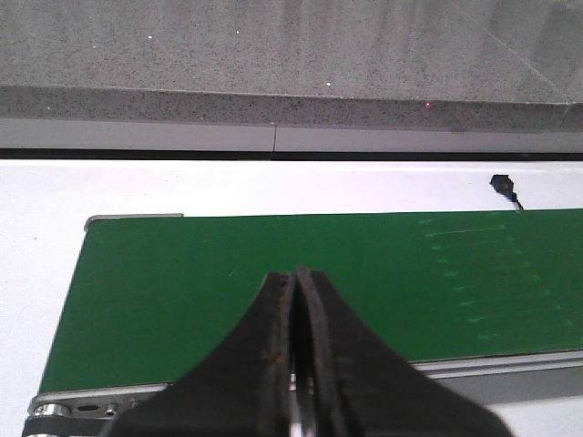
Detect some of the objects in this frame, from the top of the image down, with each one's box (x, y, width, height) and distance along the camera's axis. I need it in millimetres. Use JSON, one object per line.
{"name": "gray granite countertop", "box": [0, 0, 583, 130], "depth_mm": 663}
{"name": "black plastic tool", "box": [490, 174, 34, 36], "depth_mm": 576}
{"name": "green board", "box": [40, 209, 543, 183], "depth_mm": 322}

